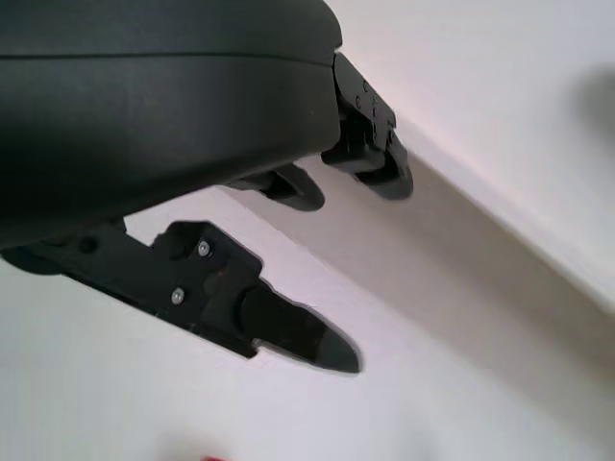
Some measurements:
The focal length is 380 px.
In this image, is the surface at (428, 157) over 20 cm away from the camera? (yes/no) Yes
